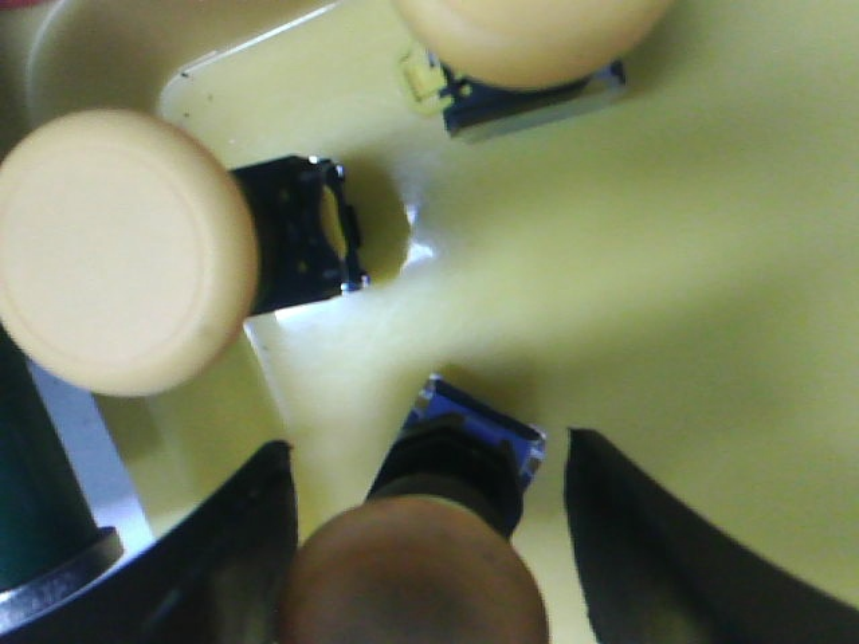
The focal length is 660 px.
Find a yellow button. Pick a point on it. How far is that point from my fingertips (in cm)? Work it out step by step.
Where the fingertips would meet: pixel (442, 487), depth ≈ 11.7 cm
Yellow button: pixel (129, 260), depth ≈ 8.7 cm
Forward = object depth − fingertip depth = 8.7 − 11.7 = -3.0 cm
Right of the fingertips ≈ -4.2 cm
Down from the fingertips ≈ -3.8 cm
Straight-line distance = √(forward² + right² + down²) = √((-3.0)² + (-4.2)² + (-3.8)²) = 6.4 cm
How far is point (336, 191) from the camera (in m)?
0.14
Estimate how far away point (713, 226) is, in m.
0.15
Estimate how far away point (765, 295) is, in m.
0.15
